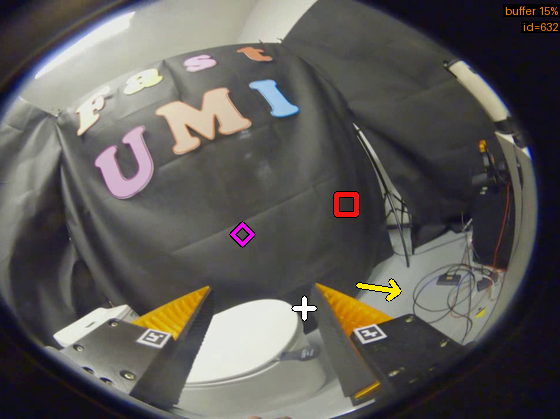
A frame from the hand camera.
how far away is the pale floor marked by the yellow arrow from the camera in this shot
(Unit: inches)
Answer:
I'd say 26.4 inches.
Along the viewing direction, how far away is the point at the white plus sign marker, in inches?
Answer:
30.0 inches from the camera.
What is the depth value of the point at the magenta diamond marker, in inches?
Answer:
About 28.5 inches.
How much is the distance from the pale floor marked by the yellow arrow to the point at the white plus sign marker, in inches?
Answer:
Looks like 17.7 inches.
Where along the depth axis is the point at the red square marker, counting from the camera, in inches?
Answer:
Roughly 33.0 inches from the viewpoint.
